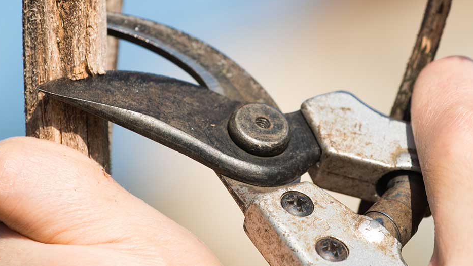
how far is the shear pivot bolt at pixel (x=259, y=129) from the pruning shears at pixel (x=275, y=162) in real life
Reply in plain English.
=> Straight-line distance, the pruning shears at pixel (x=275, y=162) to the shear pivot bolt at pixel (x=259, y=129): 1.0 cm.
distance camera the shear pivot bolt at pixel (x=259, y=129)
Use a full sentence.
=> The distance from the camera to the shear pivot bolt at pixel (x=259, y=129) is 26.3 cm.
What's the length of the vector from the curved metal blade at pixel (x=186, y=122) to pixel (x=322, y=200)? Use a full sentence.
=> As the crow flies, the curved metal blade at pixel (x=186, y=122) to pixel (x=322, y=200) is 4.1 cm.
Distance of pixel (x=240, y=128) relative to pixel (x=83, y=72)? Use a full sentence.
=> Going straight from pixel (x=83, y=72) to pixel (x=240, y=128) covers 4.4 cm.
What is the distance between the camera and the pruning shears? Use a full sentence.
=> From the look of it, the pruning shears are 26.1 cm from the camera.
Estimate how far from the lens pixel (x=240, y=128) is. Use a full sentence.
=> The picture puts pixel (x=240, y=128) at a depth of 26.0 cm.
